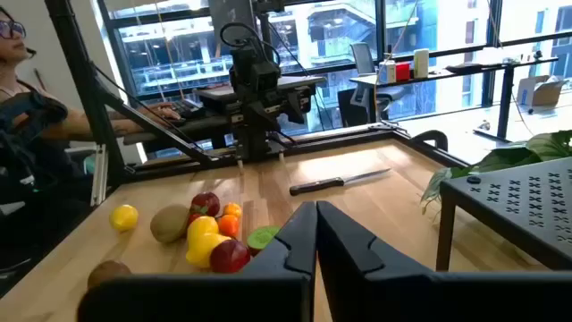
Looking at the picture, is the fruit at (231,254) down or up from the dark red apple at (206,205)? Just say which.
down
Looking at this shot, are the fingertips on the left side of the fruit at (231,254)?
No
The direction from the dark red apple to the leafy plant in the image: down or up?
up
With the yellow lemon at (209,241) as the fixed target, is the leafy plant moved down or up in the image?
down
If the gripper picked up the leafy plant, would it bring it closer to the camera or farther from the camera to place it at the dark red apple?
farther
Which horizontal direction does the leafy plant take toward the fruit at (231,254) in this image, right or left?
left
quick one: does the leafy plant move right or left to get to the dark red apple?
left
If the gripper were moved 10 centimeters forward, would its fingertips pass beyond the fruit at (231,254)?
No
